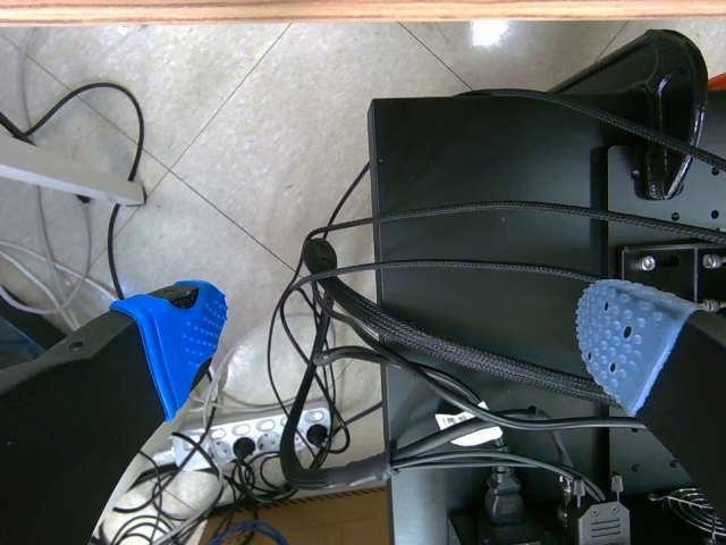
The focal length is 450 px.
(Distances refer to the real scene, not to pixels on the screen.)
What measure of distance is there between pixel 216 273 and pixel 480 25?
2.082 ft

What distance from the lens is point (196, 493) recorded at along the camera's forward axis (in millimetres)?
778

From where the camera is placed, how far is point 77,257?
0.747 meters

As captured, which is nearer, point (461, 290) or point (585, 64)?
point (461, 290)

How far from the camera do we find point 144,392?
0.286 ft

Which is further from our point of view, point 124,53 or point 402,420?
point 124,53

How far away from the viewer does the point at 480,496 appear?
1.055 ft

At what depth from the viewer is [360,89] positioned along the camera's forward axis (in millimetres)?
769

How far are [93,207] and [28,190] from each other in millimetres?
103

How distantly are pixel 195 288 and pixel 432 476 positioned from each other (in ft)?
0.886

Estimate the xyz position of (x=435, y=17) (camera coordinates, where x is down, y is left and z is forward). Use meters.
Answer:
(-0.047, -0.012, 0.079)

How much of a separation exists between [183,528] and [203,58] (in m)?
0.805

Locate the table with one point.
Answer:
(339,9)

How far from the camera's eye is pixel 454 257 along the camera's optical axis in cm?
30.4

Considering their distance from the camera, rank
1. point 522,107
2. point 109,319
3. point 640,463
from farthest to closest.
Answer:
point 640,463, point 522,107, point 109,319

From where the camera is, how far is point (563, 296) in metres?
0.314

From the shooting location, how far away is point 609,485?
0.272m

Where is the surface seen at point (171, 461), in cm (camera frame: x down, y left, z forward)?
(31.1, 33.5, 76.4)
